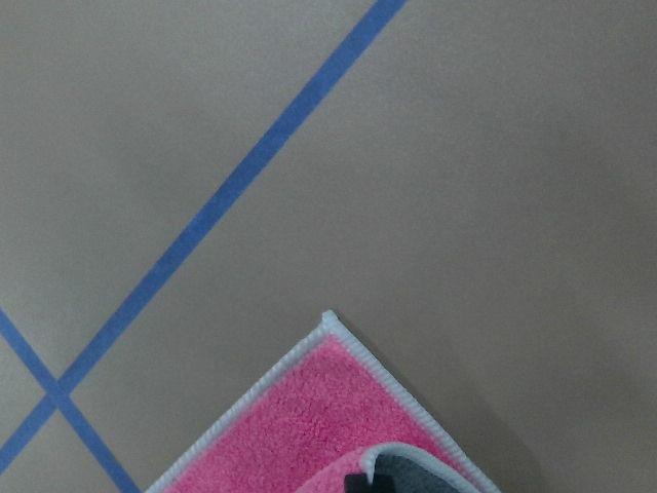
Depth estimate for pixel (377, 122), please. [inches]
7.8 in, roughly.

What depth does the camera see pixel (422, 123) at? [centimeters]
Maybe 19.4 cm.

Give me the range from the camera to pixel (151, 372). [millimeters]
That's 234 mm.

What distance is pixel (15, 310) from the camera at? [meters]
0.256 m or so.

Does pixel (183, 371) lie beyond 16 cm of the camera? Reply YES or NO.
YES

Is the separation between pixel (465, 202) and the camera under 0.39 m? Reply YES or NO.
YES

